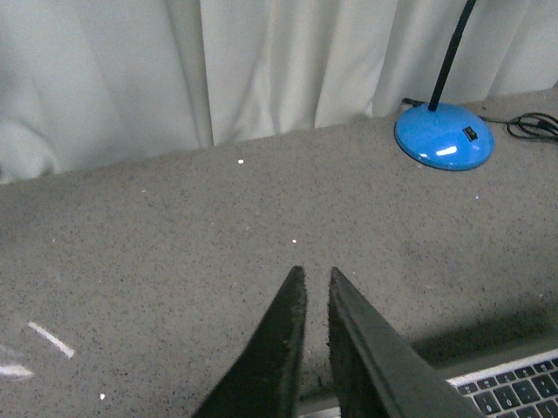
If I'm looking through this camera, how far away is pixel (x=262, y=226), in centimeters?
I'd say 42.6 cm.
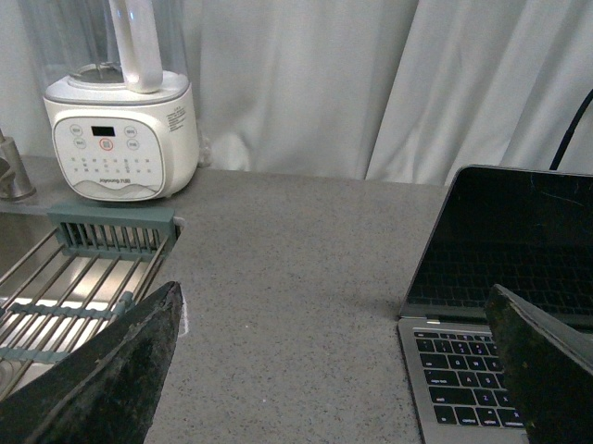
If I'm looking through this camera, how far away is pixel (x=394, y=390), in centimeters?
I'd say 35.2 cm.
